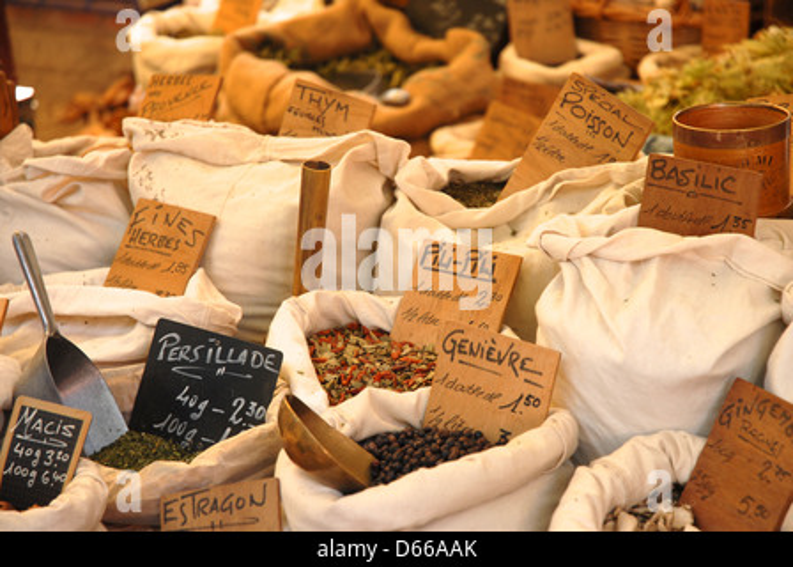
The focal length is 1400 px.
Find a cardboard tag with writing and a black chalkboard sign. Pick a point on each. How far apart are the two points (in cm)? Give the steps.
Cardboard tag with writing: at (581, 135), depth ≈ 146.7 cm
Black chalkboard sign: at (202, 385), depth ≈ 128.5 cm
Gap in the image plane ≈ 44.7 cm
Depth gap = 146.7 - 128.5 = 18.2 cm
Total distance = √(gap in the image plane² + depth gap²) = √(44.7² + 18.2²) = 48.3 cm
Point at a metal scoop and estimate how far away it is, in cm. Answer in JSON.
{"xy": [64, 365], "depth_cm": 131.0}
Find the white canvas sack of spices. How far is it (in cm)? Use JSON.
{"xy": [438, 488], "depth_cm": 109.0}
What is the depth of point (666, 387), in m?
1.179
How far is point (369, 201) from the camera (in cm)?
148.1
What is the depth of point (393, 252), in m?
1.446
